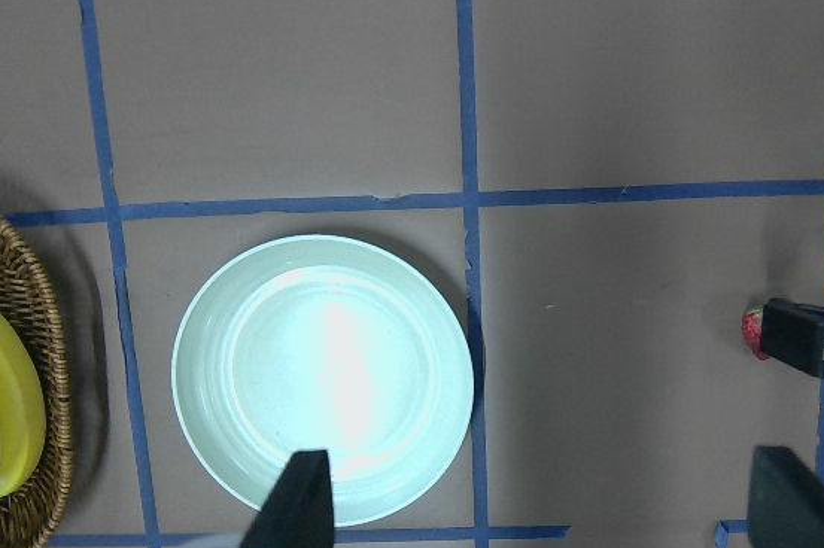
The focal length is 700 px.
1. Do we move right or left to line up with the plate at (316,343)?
Left
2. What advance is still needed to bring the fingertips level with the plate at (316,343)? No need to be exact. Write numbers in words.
Three hundred millimetres
